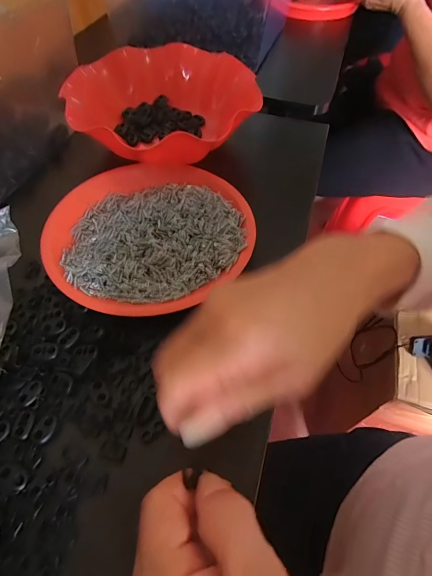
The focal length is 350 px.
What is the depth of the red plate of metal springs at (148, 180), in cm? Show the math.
Edges: (40, 241), (255, 241)
True span ≈ 20.9 cm
Span in the image = 255 - 40 = 215 px
Distance = focal length * true span / span in the image = 350 * 20.9 / 215 = 34.0 cm
